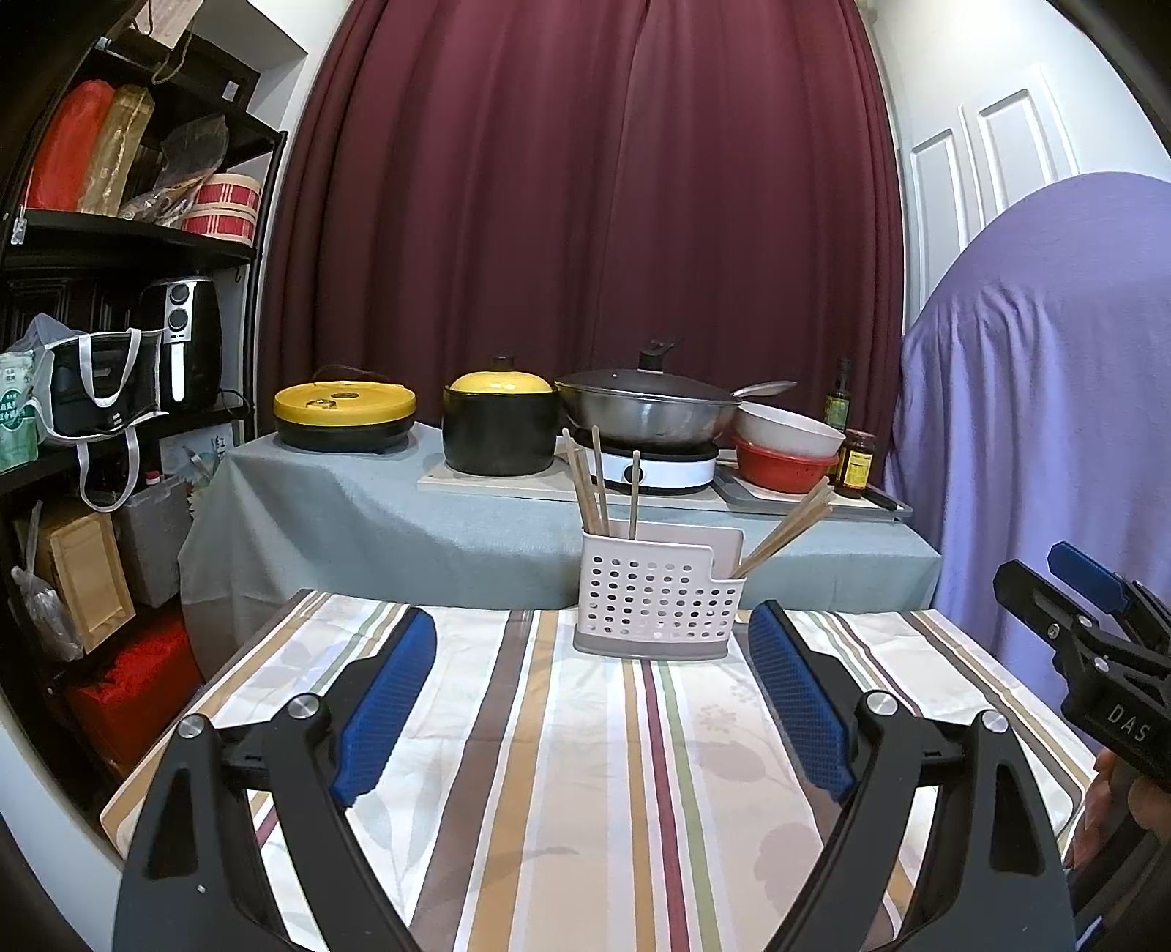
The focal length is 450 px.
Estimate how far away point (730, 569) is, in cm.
49.3
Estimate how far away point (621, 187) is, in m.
0.924
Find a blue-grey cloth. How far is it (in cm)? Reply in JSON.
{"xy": [286, 520], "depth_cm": 64.9}
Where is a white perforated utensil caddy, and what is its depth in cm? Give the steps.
Position in the image: (656, 596)
Opposite edges: (579, 585), (739, 597)
Apparent size = sqrt((739 - 579)^2 + (597 - 585)^2) = 160 px
Actual size ≈ 18.0 cm
Depth = focal length * actual size / apparent size = 450 * 18.0 / 160 = 50.6 cm
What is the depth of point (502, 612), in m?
0.562
